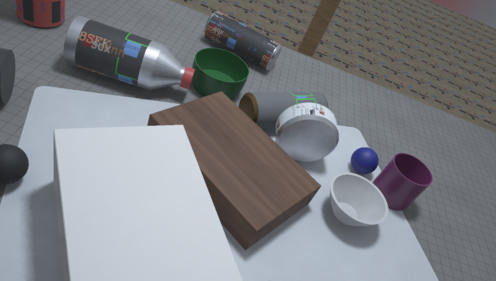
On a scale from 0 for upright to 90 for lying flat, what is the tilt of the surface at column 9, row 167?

37 deg

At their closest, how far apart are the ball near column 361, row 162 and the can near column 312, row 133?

4.4 centimetres

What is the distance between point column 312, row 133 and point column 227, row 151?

12.2 centimetres

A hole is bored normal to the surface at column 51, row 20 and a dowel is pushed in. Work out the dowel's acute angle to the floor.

0 deg

